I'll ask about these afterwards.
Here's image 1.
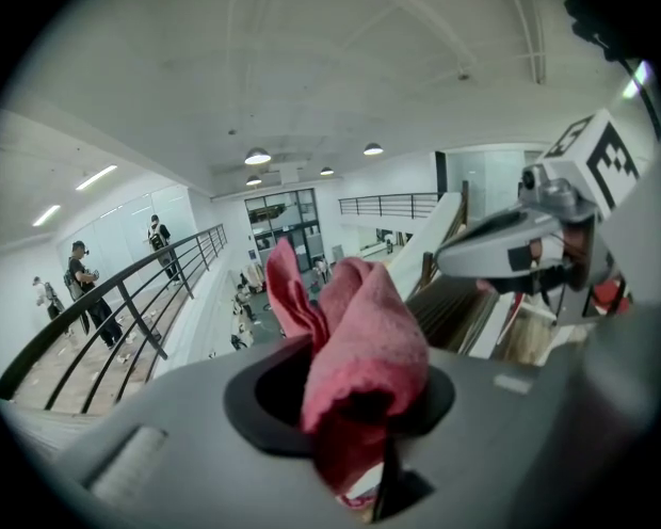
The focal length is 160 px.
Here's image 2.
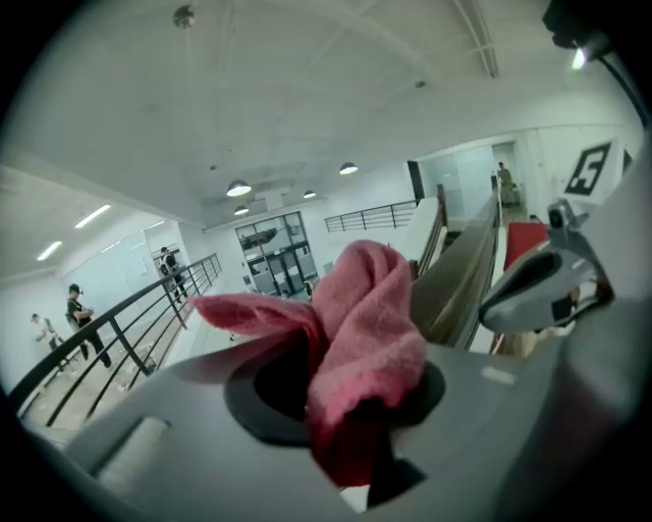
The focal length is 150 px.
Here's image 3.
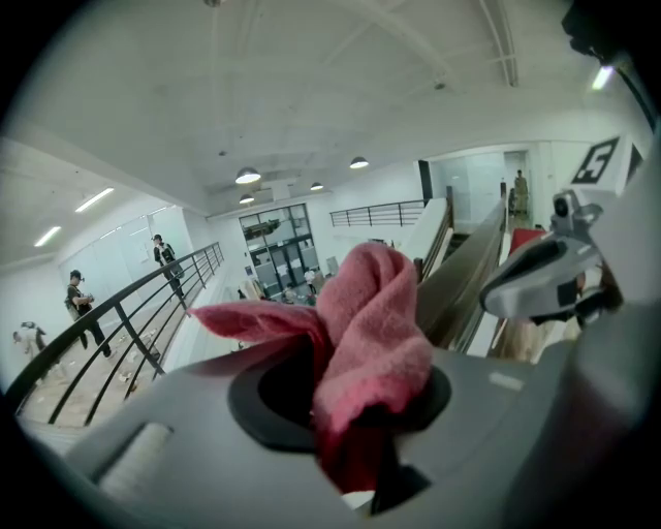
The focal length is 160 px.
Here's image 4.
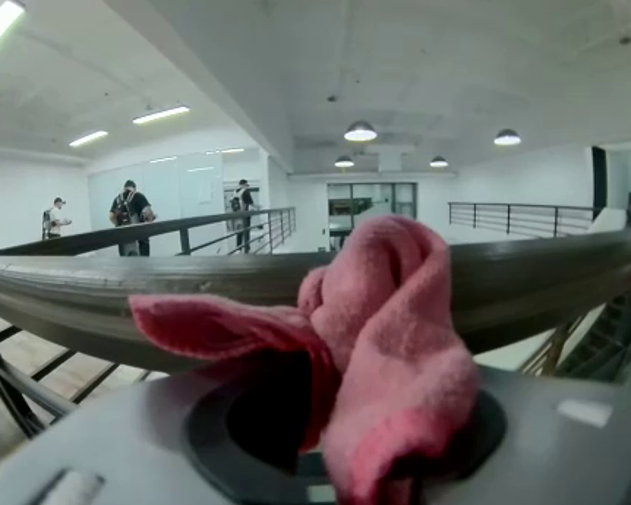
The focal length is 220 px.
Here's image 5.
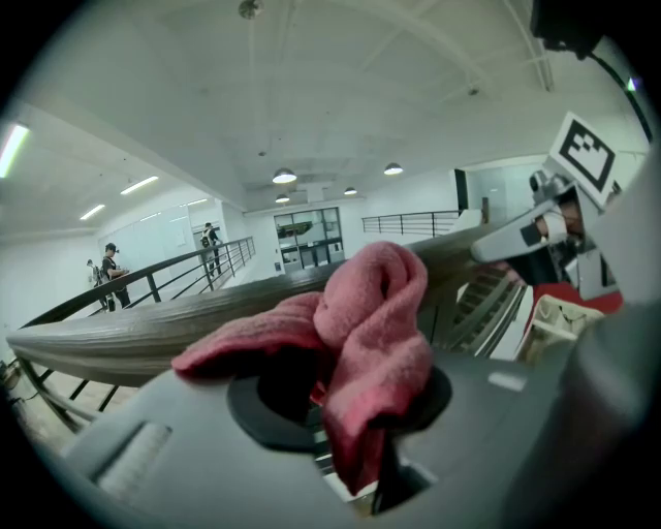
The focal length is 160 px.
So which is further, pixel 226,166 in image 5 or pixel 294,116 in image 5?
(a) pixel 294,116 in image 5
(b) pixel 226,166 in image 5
b
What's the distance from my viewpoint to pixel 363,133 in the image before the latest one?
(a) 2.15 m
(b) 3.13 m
b
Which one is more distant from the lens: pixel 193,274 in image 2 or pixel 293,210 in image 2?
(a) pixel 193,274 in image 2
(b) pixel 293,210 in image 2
b
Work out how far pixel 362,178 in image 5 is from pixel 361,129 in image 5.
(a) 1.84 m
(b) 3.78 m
b
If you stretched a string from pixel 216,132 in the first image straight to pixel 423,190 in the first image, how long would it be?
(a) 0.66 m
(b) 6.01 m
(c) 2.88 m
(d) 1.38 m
b
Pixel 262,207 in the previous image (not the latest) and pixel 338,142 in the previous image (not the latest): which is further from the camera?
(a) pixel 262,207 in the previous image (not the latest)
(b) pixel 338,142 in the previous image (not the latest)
b
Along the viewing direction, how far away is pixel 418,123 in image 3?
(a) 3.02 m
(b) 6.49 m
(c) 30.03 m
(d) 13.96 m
a
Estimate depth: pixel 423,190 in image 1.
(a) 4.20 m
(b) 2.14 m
a
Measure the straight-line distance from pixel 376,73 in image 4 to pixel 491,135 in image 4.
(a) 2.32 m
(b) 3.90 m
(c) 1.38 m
b
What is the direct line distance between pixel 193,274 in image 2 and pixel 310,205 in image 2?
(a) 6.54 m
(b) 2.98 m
a
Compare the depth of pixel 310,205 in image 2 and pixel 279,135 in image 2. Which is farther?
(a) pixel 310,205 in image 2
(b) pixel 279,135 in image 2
a
